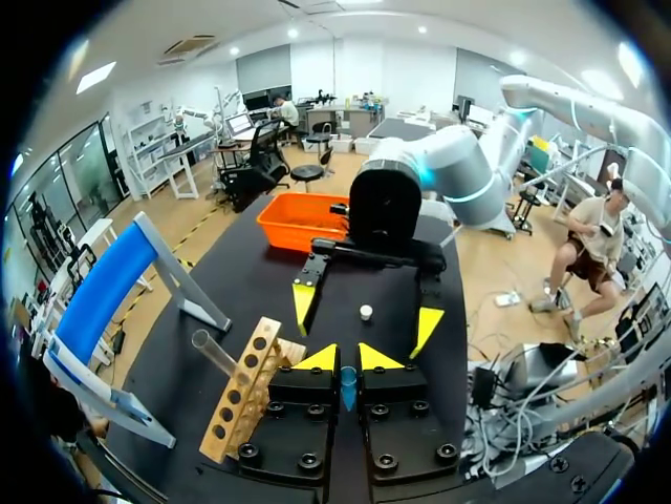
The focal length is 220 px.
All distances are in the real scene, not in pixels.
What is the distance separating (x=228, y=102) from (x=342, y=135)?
1.96 m

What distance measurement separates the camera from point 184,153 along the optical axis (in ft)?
6.37

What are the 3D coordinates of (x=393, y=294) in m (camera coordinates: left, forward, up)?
(-0.101, 0.469, -0.068)

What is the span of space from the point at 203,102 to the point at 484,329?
248.63 inches

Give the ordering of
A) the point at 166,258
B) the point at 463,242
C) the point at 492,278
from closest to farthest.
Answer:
the point at 166,258
the point at 492,278
the point at 463,242

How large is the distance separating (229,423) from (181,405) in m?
0.18

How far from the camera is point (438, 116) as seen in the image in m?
3.55

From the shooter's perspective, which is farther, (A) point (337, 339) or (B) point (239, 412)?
(A) point (337, 339)

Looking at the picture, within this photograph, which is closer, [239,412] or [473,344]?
[239,412]

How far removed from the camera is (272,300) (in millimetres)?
453

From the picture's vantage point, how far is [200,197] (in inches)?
97.83

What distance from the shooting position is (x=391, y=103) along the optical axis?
3.85 metres

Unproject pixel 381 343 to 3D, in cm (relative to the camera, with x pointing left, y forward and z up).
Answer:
(-6.3, 38.9, -14.9)

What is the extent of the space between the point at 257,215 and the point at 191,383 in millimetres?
542

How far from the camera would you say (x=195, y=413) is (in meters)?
0.26

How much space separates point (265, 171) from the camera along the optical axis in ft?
4.92

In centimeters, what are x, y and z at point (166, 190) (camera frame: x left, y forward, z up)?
(324.9, 287.0, 130.6)

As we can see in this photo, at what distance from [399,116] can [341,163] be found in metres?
1.15

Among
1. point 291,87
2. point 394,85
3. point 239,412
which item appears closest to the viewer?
point 239,412

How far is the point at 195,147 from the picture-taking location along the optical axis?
2.07 metres

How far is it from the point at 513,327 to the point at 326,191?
7.405 feet

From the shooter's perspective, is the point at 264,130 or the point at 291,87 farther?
the point at 291,87

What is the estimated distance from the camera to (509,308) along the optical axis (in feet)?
4.23
